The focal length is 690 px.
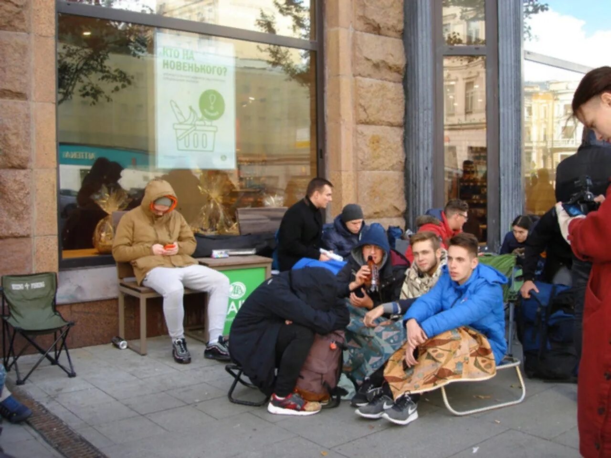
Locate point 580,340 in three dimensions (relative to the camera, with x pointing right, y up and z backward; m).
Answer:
(1.66, -0.68, -4.17)

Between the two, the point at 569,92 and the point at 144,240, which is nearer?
the point at 144,240

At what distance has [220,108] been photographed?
7895 mm

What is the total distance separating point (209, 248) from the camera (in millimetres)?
7234

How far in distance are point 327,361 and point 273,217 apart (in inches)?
138

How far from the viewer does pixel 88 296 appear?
6500mm

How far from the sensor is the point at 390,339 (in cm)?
498

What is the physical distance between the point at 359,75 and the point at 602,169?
4566 millimetres

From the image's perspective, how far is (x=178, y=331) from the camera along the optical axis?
616 cm

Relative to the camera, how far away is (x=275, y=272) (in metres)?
7.14

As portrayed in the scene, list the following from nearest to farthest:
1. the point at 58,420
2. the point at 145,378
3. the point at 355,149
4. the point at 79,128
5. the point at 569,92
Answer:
the point at 58,420 → the point at 145,378 → the point at 79,128 → the point at 355,149 → the point at 569,92

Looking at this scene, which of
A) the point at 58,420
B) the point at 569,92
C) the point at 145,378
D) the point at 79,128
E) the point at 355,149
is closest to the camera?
the point at 58,420

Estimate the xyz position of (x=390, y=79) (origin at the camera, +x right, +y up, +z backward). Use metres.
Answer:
(1.07, 1.88, -8.70)

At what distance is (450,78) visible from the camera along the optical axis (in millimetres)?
9109

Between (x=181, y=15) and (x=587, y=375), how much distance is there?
6307mm

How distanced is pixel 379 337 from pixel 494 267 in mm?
1889

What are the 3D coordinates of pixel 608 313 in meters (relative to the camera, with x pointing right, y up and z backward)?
(0.98, -0.27, -2.24)

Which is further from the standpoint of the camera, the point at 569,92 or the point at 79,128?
the point at 569,92

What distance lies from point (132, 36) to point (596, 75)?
576cm

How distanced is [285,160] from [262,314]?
3997mm

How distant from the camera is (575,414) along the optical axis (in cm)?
470

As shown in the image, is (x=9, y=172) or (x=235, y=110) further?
(x=235, y=110)

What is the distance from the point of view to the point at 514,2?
916 cm
